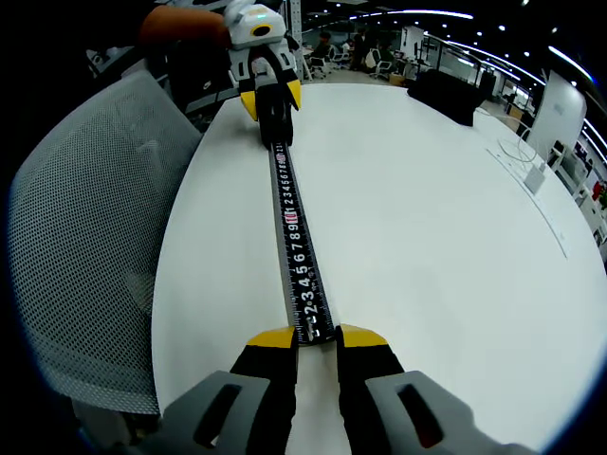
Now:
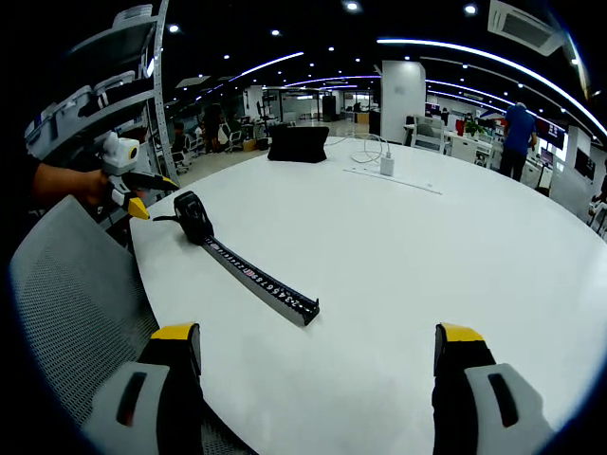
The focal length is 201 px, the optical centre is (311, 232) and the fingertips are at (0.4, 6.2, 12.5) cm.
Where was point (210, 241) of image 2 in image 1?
[280, 149]
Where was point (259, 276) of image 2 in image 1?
[298, 224]
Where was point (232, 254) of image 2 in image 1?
[292, 179]
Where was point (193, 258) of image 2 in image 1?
[252, 166]
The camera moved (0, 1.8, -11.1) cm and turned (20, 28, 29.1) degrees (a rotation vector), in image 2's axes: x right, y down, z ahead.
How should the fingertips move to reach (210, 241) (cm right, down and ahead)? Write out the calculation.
Match in image 1: (280, 149)
Lens distortion: too large to triangulate
Depth by eye ≈ 31.2 cm
Right of the camera ≈ -17.2 cm
Down from the camera ≈ 1.4 cm
From the fingertips = (right, down, depth) − fingertips = (-17.2, 1.4, 31.2) − (0.4, 6.2, 12.5) = (-17.6, -4.8, 18.7) cm
Between the fingers? no
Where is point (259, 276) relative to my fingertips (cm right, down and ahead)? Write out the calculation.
Match in image 1: (298, 224)
Lens distortion: small
With the camera's turn undone = (298, 224) rotated by (-20, -28, -29.1) degrees = (204, 338)
Disparity in y = 338 − 276 = 62 px
Pixels from centre = 338 − 232 = 106 px
Depth = (focal length × move down − pixels from centre × move ahead) / disparity = (201 × 1.8 − 106 × (-11.1)) / 62 = (361.8 − (-1176.6)) / 62 = 1538.4 / 62 = 24.8 cm
Right of the camera ≈ -6.7 cm
Down from the camera ≈ 5.6 cm
From the fingertips = (right, down, depth) − fingertips = (-6.7, 5.6, 24.8) − (0.4, 6.2, 12.5) = (-7.1, -0.6, 12.3) cm
Between the fingers? no
